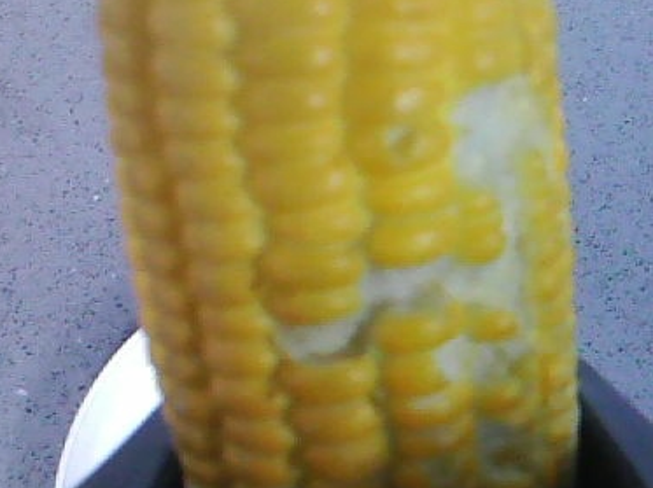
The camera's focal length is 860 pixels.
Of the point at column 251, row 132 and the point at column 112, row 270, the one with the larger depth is the point at column 112, row 270.
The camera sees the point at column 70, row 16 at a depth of 0.507 metres.
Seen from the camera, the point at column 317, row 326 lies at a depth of 0.083 metres.
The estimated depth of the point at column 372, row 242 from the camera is 0.081 metres.
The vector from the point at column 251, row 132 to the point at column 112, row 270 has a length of 0.380 metres.
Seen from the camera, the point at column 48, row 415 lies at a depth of 0.418 metres.
